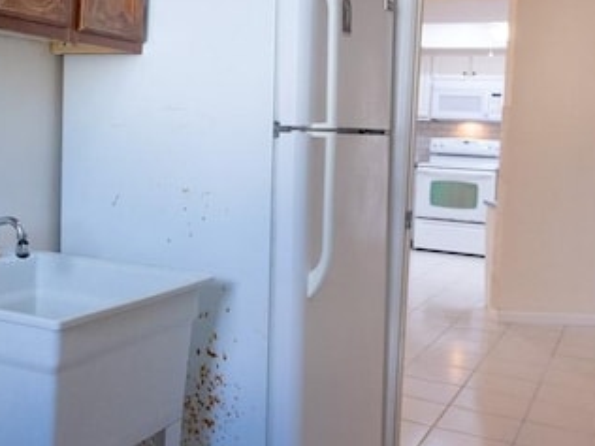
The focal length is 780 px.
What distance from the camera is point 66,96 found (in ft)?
7.38

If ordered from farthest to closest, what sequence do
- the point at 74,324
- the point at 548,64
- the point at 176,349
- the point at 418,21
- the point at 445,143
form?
1. the point at 445,143
2. the point at 548,64
3. the point at 418,21
4. the point at 176,349
5. the point at 74,324

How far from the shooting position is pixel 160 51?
2.10 meters

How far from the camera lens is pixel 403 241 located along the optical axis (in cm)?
281

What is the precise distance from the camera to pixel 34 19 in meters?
1.72

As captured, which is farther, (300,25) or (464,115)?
(464,115)

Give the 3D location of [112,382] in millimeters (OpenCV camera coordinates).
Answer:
(-396, 340, 1660)

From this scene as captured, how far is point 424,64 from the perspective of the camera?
9315 mm

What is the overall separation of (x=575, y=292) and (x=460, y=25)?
313cm

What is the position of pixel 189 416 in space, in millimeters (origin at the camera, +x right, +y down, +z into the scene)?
(-303, 534, 2187)

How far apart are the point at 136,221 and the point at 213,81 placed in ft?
1.51

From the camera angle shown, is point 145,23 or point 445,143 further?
point 445,143

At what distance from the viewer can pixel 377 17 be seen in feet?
8.05

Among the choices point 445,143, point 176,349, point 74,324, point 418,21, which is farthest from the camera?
point 445,143

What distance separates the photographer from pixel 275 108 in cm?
199

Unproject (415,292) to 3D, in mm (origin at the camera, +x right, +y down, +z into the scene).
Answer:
(884, 522, 6200)

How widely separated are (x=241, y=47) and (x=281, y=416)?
969 millimetres

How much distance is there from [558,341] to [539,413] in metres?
1.38

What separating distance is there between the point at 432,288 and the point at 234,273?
4456 millimetres

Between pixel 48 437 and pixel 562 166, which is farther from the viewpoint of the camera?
pixel 562 166

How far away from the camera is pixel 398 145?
2744mm

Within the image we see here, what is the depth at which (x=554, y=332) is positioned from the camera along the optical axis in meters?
5.25

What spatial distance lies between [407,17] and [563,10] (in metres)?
2.95
